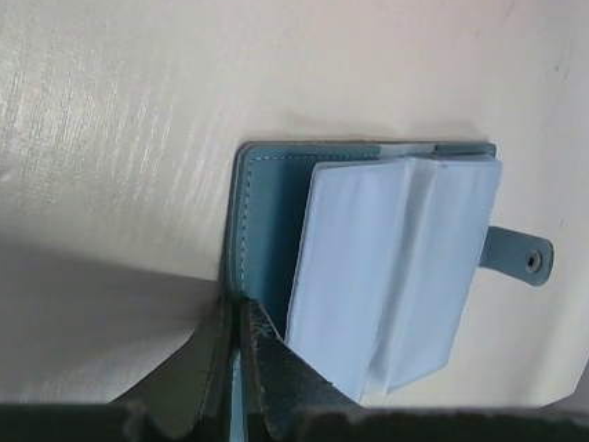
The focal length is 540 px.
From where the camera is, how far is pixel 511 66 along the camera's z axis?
24.7cm

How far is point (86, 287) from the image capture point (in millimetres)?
114

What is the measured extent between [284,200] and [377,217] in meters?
0.04

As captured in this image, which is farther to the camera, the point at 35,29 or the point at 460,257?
the point at 460,257

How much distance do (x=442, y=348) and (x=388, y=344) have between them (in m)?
0.05

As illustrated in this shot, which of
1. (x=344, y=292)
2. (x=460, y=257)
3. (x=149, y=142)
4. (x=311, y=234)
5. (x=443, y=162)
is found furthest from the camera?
(x=460, y=257)

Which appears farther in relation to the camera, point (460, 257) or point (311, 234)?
point (460, 257)

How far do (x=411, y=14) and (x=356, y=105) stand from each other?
0.04 meters

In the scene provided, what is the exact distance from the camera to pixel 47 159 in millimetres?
100

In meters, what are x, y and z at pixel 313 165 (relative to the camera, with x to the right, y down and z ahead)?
(0.005, -0.016, 0.160)

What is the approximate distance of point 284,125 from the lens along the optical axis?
0.15m

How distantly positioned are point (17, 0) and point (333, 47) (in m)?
0.09

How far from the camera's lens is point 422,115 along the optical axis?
202 mm

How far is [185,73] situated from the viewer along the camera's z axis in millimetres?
118

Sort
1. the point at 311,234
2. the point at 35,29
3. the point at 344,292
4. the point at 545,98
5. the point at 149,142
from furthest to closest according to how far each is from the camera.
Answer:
the point at 545,98, the point at 344,292, the point at 311,234, the point at 149,142, the point at 35,29

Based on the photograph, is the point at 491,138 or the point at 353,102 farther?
the point at 491,138

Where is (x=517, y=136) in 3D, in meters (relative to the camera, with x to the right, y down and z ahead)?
(0.109, -0.041, 0.279)

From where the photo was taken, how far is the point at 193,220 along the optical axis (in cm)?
13.3

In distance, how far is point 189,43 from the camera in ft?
0.38

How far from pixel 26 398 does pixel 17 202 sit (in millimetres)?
45

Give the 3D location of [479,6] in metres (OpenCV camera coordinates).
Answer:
(0.067, -0.079, 0.209)

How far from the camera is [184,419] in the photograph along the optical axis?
68 mm

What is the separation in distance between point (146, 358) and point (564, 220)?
354mm
